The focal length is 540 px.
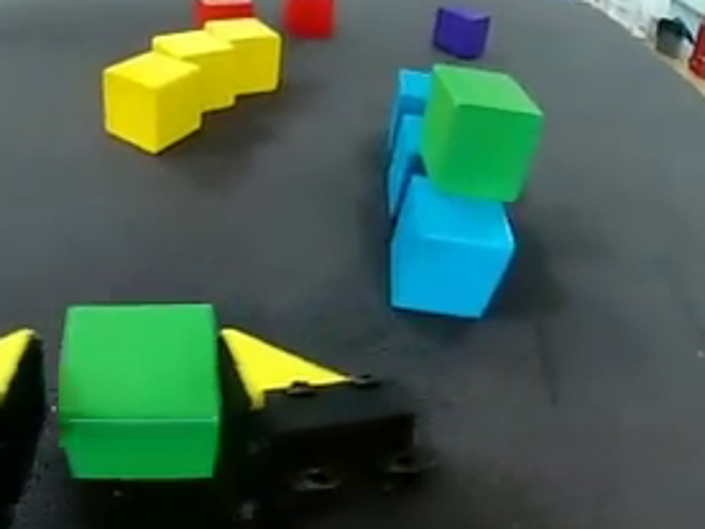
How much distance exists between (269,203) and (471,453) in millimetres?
114

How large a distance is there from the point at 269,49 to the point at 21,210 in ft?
0.482

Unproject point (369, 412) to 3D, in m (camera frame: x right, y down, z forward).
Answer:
(0.004, 0.022, 0.079)

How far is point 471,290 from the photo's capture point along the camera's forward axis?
6.38 inches

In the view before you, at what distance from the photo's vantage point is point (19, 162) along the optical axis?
0.180 m

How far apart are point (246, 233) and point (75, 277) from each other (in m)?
0.058

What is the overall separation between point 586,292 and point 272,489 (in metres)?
0.156

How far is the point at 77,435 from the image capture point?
0.088 m

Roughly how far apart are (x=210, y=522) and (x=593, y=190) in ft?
0.729

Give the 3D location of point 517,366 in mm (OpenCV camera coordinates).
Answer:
(52, 32, 159)

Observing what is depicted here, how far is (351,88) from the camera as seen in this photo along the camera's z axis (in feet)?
0.939

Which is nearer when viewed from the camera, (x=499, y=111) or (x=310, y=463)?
(x=310, y=463)

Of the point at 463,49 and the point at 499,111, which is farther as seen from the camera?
the point at 463,49

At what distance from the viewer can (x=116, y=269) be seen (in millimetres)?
154

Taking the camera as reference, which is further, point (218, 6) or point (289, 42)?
point (289, 42)

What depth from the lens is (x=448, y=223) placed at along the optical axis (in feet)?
0.510

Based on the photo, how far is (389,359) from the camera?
0.152 meters

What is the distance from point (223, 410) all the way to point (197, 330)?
0.057 feet

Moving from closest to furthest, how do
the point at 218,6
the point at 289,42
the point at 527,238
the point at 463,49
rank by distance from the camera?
the point at 527,238 < the point at 218,6 < the point at 289,42 < the point at 463,49

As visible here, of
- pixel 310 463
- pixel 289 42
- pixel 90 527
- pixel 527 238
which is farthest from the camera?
pixel 289 42

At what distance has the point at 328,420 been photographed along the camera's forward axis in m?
0.077

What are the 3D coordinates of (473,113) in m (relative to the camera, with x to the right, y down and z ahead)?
(0.036, -0.040, 0.148)

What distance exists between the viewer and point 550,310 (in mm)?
181
